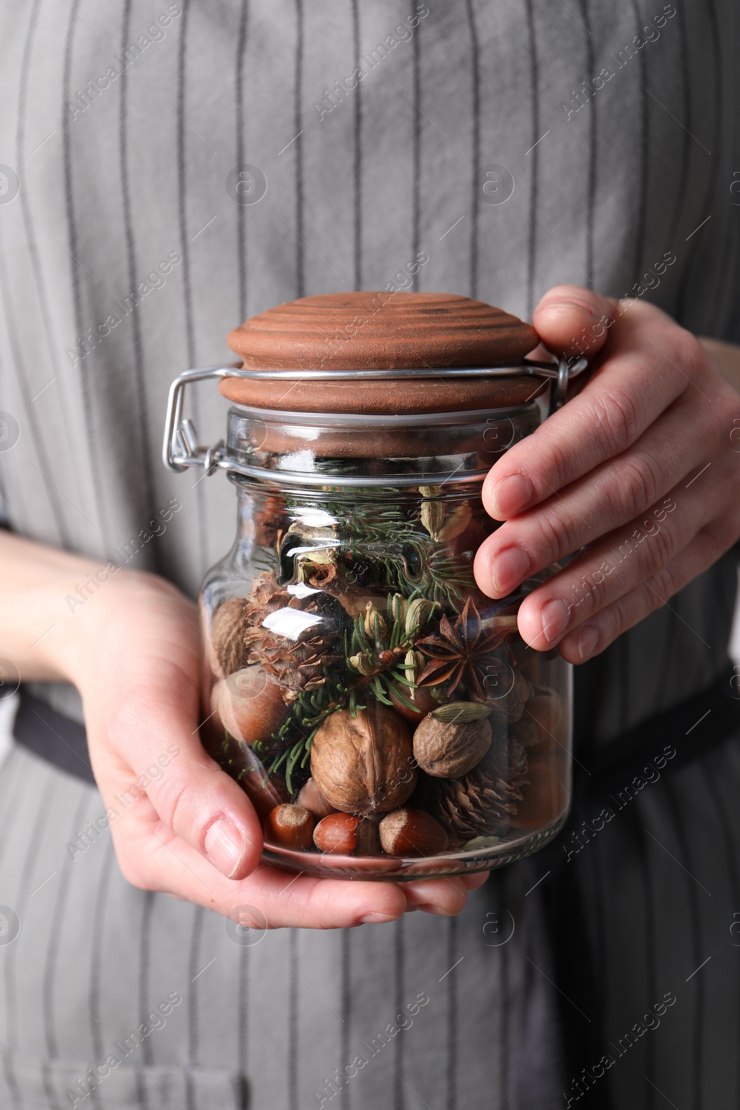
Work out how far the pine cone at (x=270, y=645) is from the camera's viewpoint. 321 mm
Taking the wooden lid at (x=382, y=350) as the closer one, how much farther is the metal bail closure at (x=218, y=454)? 53 mm
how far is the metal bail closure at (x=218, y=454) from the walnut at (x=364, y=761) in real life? 113 mm
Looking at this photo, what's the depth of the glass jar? 311 mm
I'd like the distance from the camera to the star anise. 313 mm
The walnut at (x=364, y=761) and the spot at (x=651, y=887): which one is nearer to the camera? the walnut at (x=364, y=761)
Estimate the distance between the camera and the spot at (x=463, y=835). 322 mm
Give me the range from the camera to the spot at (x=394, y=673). 311 mm
